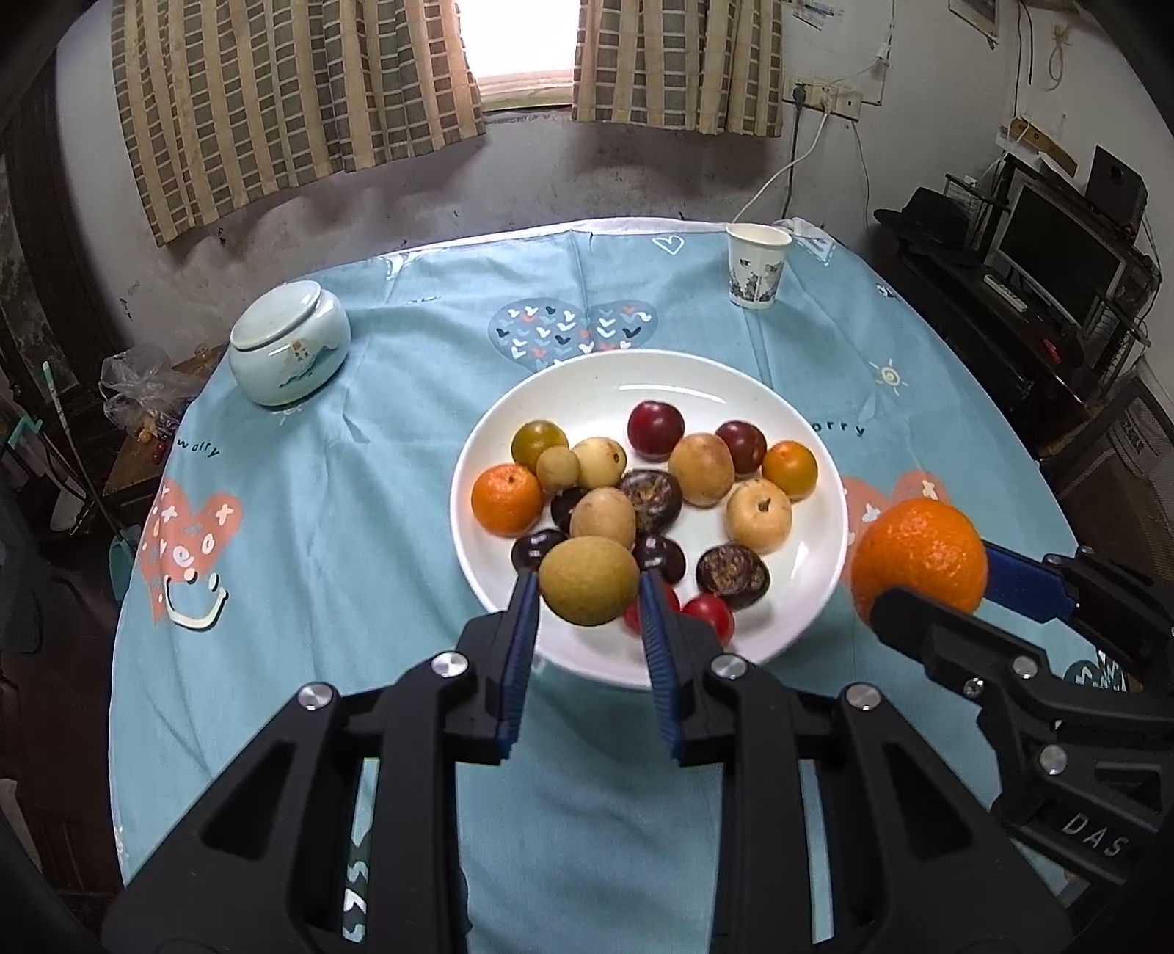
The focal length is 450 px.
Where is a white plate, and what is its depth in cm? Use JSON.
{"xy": [588, 395], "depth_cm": 34.6}
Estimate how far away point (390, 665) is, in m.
0.233
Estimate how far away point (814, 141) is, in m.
0.819
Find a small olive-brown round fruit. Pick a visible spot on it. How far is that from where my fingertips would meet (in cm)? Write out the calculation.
Where the fingertips would meet: pixel (586, 583), depth: about 13.1 cm
Small olive-brown round fruit: pixel (588, 577), depth: about 11.2 cm
Forward = object depth - fingertip depth = 11.2 - 13.1 = -1.9 cm
Right of the fingertips: about 0.1 cm
Down from the fingertips: about -0.6 cm
Distance = sqrt(forward^2 + right^2 + down^2) = sqrt((-1.9)^2 + 0.1^2 + (-0.6)^2) = 2.0 cm
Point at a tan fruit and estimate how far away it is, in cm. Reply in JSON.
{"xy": [756, 508], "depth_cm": 25.8}
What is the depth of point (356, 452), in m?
0.327
